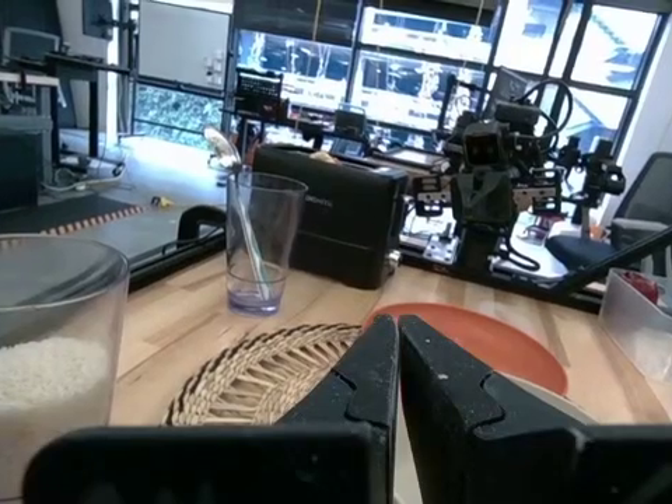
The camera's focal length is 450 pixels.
Which of these two is further from the camera: the metal spoon seen at (233,154), point (179,45)?
Answer:
Point (179,45)
Which of these two is further from the camera: point (531,206), point (319,367)?
Answer:
Point (531,206)
Which of these two is further from the camera: point (345,46), point (487,294)?
Answer:
Point (345,46)
